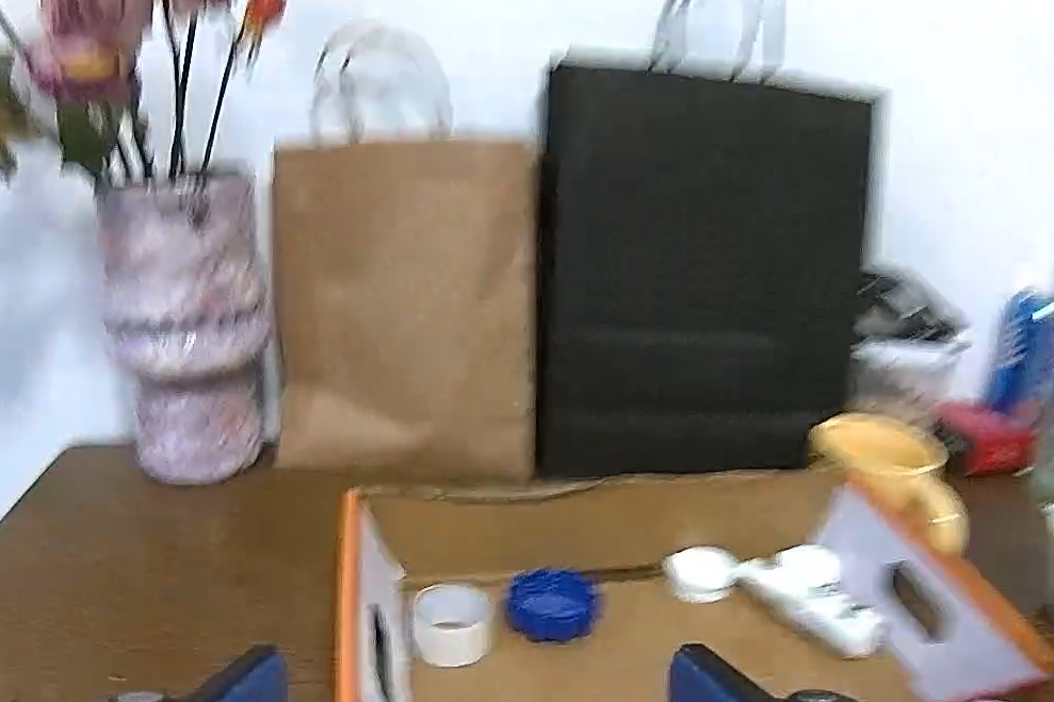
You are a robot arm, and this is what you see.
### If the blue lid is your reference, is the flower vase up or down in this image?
up

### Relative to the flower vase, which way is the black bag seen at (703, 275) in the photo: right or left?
right

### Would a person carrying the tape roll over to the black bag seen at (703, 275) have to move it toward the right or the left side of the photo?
right

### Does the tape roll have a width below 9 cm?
yes

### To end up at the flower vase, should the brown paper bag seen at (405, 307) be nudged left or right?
left

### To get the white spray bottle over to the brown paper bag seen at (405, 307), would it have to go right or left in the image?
left

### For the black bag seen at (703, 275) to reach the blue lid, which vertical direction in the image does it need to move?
down

